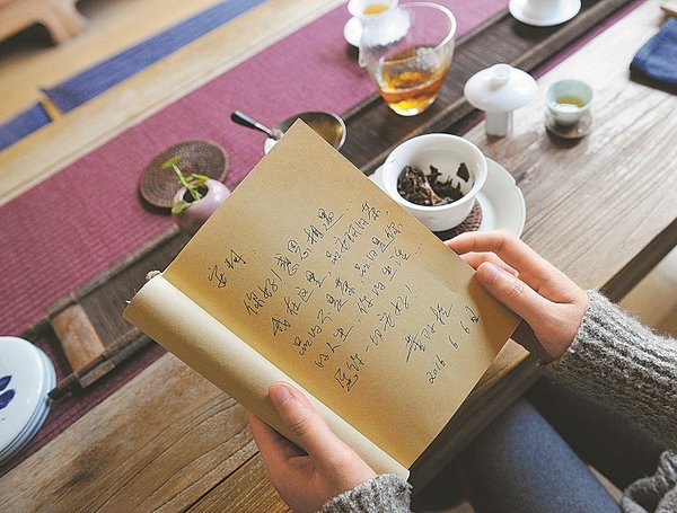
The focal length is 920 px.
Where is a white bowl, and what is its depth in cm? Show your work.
Position in the image: (447, 166)
Endpoints: (394, 149), (474, 198)
Size in pixels = √((474 − 394)² + (198 − 149)²) = 94 px
Physical size ≈ 8.2 cm
Distance from the camera = focal length × physical size / size in pixels = 920 × 8.2 / 94 = 80.3 cm
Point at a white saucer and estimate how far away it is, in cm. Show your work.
Position in the image: (494, 200)
Endpoints: (379, 167), (526, 210)
Size in pixels = √((526 − 379)² + (210 − 167)²) = 153 px
Physical size ≈ 13.5 cm
Distance from the camera = focal length × physical size / size in pixels = 920 × 13.5 / 153 = 81.2 cm
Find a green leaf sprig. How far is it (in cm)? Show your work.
Position in the image: (187, 183)
Endpoints: (176, 156), (192, 202)
Size in pixels = √((192 − 176)² + (202 − 156)²) = 49 px
Physical size ≈ 4.4 cm
Distance from the camera = focal length × physical size / size in pixels = 920 × 4.4 / 49 = 82.6 cm
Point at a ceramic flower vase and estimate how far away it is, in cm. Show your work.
Position in the image: (200, 206)
Endpoints: (178, 226), (223, 185)
Size in pixels = √((223 − 178)² + (226 − 185)²) = 61 px
Physical size ≈ 5.4 cm
Distance from the camera = focal length × physical size / size in pixels = 920 × 5.4 / 61 = 81.4 cm
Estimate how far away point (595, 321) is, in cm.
69.1
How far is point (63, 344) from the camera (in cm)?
82.3
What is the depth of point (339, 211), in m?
0.654
